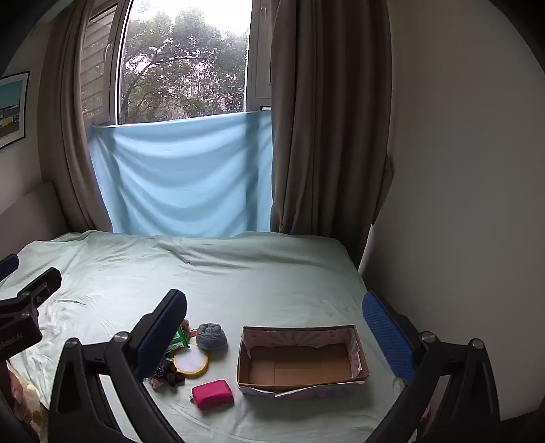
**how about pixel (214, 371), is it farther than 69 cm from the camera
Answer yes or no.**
no

